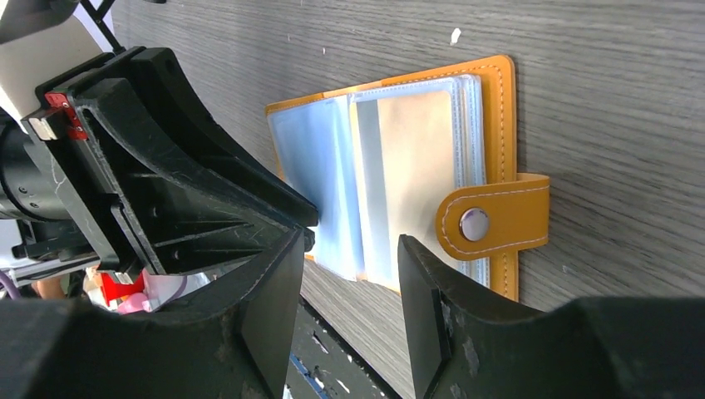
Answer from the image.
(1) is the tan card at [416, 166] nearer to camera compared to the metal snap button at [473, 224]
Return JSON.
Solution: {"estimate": false}
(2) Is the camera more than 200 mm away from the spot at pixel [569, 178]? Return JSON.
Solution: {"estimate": false}
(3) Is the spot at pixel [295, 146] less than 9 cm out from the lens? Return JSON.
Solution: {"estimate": false}
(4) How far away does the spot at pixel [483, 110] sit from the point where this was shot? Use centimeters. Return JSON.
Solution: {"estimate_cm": 12.8}
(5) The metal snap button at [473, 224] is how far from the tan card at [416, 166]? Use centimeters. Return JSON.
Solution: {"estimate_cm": 4.2}
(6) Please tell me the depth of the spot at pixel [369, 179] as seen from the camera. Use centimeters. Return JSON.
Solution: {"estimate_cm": 17.0}
